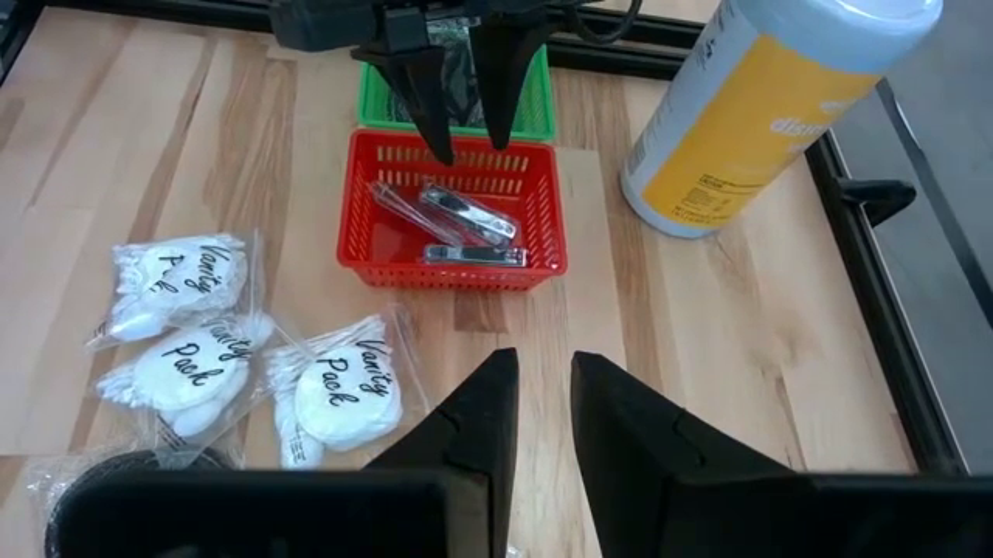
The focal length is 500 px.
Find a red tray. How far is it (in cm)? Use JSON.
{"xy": [508, 177], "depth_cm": 40.9}
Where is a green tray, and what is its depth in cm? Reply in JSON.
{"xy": [536, 113], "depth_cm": 41.6}
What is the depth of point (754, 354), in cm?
40.5
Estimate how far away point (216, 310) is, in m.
0.327
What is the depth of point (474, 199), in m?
0.420
